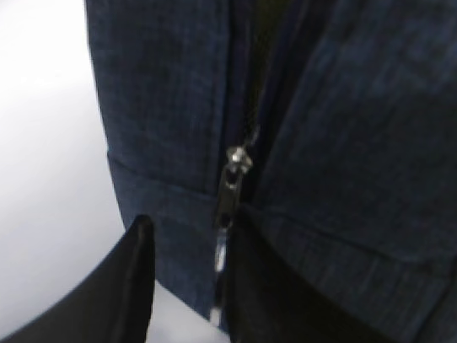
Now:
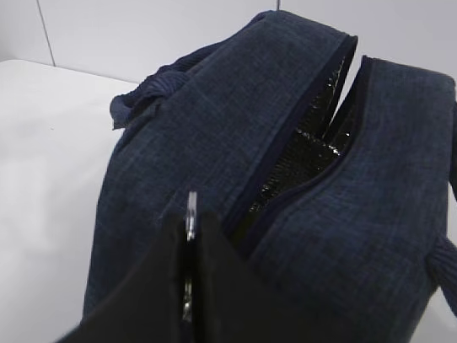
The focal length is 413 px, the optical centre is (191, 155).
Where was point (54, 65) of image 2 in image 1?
out of view
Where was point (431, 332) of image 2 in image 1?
out of view
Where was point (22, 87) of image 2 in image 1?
out of view
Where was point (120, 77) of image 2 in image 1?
out of view
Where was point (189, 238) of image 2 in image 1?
on the gripper
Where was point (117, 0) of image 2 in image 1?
out of view
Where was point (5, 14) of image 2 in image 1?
out of view
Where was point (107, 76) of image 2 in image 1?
out of view
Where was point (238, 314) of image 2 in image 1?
on the gripper
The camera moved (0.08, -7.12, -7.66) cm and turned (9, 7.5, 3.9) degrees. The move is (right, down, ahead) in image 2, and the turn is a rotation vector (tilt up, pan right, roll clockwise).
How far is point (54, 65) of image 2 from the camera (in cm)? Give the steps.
Same point in image 1: out of view, so can't triangulate
Estimated depth ≈ 76.0 cm
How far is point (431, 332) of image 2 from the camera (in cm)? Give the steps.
Same point in image 1: out of view, so can't triangulate
Estimated depth ≈ 27.9 cm
